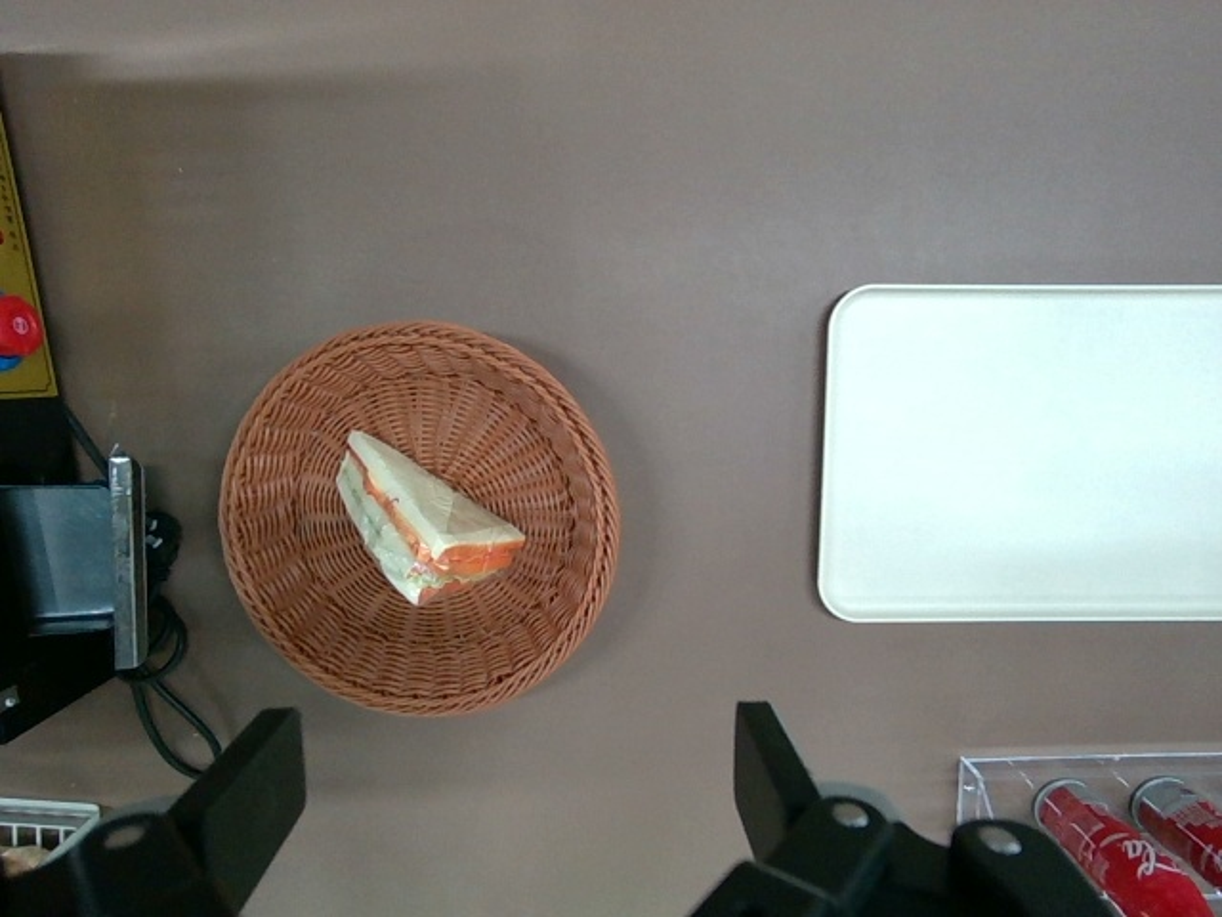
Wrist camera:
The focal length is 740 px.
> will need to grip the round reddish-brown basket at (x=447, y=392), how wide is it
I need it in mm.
Probably around 291 mm.
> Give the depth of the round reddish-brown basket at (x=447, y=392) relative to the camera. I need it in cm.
Somewhere near 56.8 cm.
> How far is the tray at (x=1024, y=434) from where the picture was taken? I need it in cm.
About 58.5 cm from the camera.
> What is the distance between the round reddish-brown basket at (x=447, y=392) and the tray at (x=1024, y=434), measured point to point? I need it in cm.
Approximately 45.5 cm.
